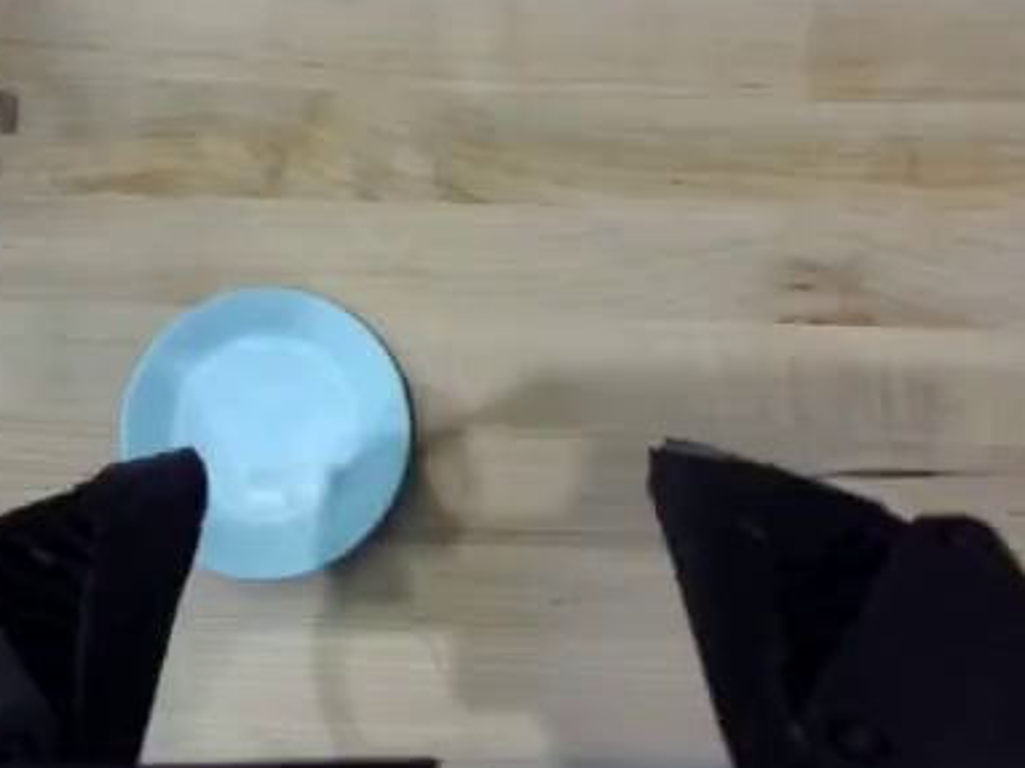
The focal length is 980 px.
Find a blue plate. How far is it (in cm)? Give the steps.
Position in the image: (268, 432)
Endpoints: (185, 312), (361, 544)
Size in pixels = √((361 - 185)² + (544 - 312)²) = 291 px
Physical size ≈ 11.6 cm
Depth = focal length × physical size / size in pixels = 980 × 11.6 / 291 = 39.1 cm
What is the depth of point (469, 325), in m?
0.39
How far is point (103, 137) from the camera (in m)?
0.41
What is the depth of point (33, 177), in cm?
40.5
